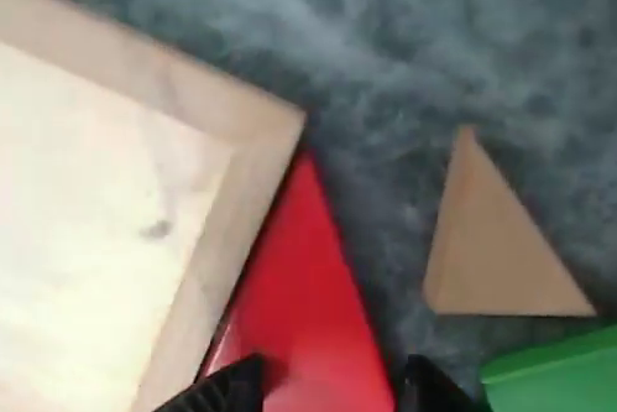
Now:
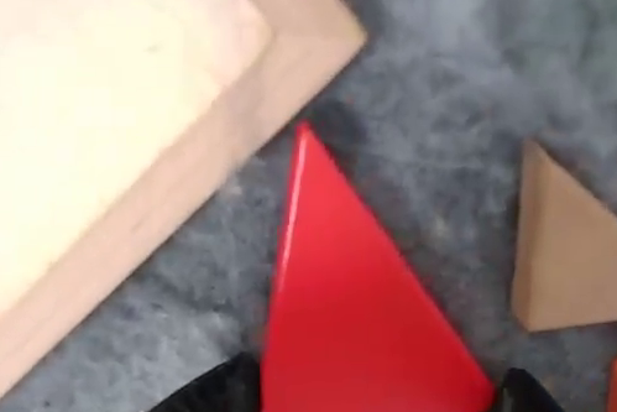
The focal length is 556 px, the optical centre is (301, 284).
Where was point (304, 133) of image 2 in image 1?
moved
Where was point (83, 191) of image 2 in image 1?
[79, 291]
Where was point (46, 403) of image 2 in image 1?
out of view
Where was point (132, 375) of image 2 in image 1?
out of view
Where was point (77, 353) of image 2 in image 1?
out of view
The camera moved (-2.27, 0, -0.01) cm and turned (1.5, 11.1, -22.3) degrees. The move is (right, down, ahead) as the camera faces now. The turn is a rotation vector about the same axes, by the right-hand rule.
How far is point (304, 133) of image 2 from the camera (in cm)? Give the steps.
In image 1: it moved, so can't triangulate
Estimated depth ≈ 9.4 cm
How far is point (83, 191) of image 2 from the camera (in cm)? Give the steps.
In image 1: (79, 291)
Lens distortion: small
With the camera's turn undone = (79, 291) rotated by (-1.5, -11.1, 22.3) degrees = (-42, 191)
Parallax in x = -42 - 83 = -125 px
Pixels from centre = -42 - 301 = -343 px
Depth = (focal length · move right - pixels from centre · move ahead) / parallax = (556 · (-2.27) - (-343) · (-0.01)) / (-125) = (-1262.12 - 3.43) / (-125) = -1265.55 / (-125) = 10.1 cm
